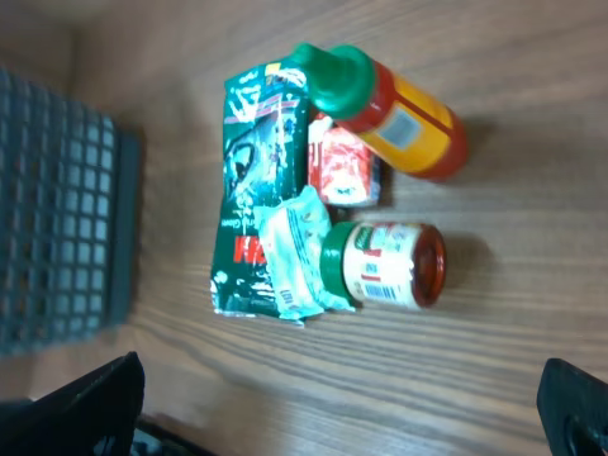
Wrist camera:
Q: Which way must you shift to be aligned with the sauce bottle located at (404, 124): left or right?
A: right
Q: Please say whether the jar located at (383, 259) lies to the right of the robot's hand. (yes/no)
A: yes
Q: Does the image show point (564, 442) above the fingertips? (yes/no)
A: no
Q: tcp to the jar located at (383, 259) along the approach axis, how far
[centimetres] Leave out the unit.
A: 19.0
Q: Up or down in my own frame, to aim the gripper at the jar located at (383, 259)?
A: down
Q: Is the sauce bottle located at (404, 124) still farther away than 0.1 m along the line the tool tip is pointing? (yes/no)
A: yes
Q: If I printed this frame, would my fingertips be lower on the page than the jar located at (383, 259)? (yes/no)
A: yes
